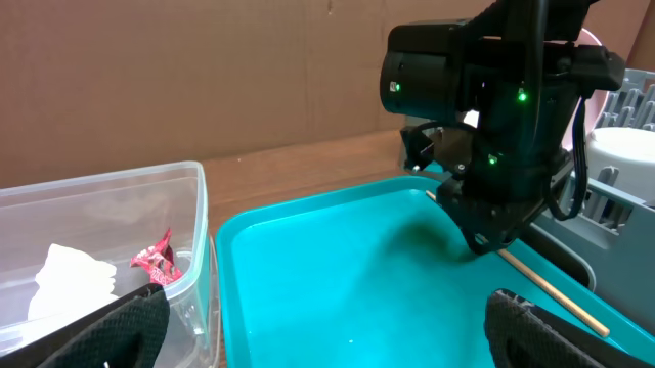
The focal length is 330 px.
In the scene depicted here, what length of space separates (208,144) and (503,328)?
56.6 centimetres

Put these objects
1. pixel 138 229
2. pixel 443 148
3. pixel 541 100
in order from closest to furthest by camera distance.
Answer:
pixel 541 100
pixel 443 148
pixel 138 229

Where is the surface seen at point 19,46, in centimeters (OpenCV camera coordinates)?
(-41.5, -18.7, 44.4)

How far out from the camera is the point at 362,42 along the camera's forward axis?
22.73 inches

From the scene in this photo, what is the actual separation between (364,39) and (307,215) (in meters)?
0.34

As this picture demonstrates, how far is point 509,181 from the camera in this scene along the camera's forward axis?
24.5cm

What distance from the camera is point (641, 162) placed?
326 mm

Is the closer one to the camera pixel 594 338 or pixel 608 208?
pixel 594 338

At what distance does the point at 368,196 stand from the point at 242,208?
6.74 inches

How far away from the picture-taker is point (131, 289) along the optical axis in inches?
12.72

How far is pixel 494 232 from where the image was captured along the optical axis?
0.831 ft

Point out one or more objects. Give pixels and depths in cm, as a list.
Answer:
- plain brown board (204, 71): 52.3 cm

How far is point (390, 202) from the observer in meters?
0.44

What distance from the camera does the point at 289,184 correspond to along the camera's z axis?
49.9 cm

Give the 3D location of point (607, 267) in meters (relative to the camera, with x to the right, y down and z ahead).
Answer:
(0.233, 0.069, 0.275)

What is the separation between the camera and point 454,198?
274 millimetres

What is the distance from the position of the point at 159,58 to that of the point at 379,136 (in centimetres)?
39.8

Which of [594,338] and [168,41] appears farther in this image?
[168,41]
